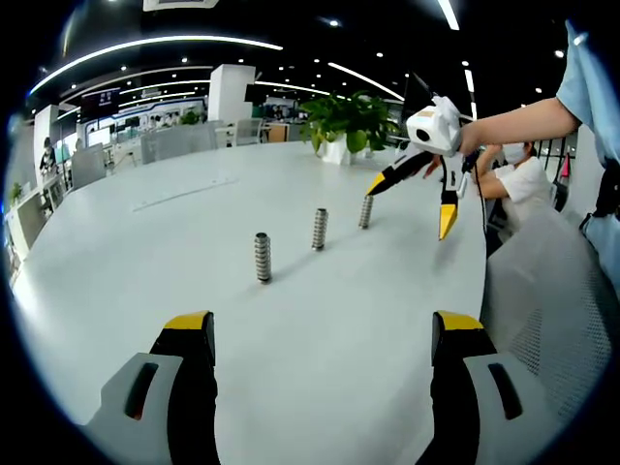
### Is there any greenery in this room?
Yes, there is a leafy green plant in a white pot at the back of the table.

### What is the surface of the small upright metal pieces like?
They have ridges running around them, like a coil or a screw thread.

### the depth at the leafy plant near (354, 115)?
61.6cm or so.

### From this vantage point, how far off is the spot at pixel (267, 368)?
I'd say 12.8cm.

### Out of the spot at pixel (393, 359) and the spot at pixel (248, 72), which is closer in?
The spot at pixel (393, 359) sits closer.

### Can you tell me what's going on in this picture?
In a bright open office, someone holds a yellow-tipped gripper over a white table where small ribbed metal cylinders stand in a row, with another gripper's jaws in the foreground.

